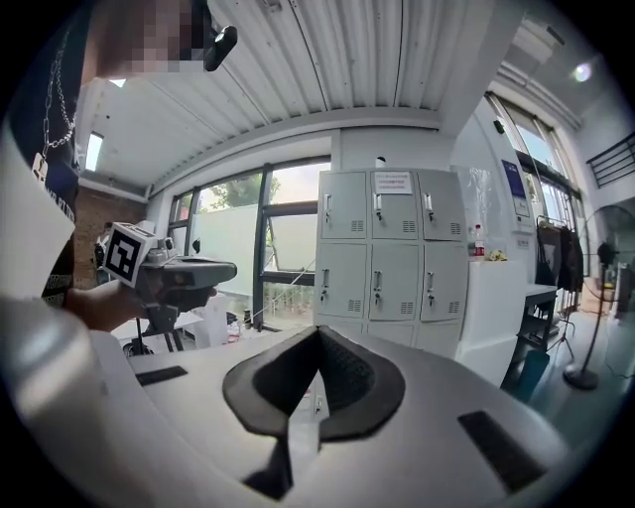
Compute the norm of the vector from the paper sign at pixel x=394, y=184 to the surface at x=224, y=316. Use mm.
Just about 2047 millimetres.
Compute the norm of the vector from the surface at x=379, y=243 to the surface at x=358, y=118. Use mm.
Just about 1410 millimetres.
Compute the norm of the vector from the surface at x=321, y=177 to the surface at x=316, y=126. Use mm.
Just about 1006 millimetres.
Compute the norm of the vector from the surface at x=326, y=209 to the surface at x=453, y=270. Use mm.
Just about 820 millimetres.
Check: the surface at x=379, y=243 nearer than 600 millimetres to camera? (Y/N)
N
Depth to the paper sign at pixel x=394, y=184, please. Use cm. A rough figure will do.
Its depth is about 79 centimetres.
